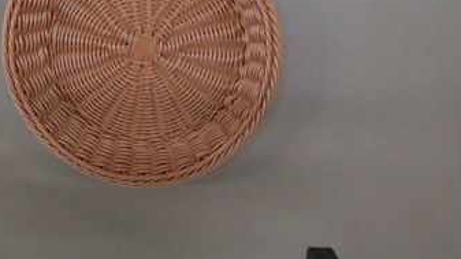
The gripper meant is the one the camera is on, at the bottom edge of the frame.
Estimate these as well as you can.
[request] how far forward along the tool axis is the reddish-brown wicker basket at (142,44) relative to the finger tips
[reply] 44.1 cm forward.
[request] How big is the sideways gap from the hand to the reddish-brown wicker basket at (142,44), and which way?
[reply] 4.2 cm to the left or so.
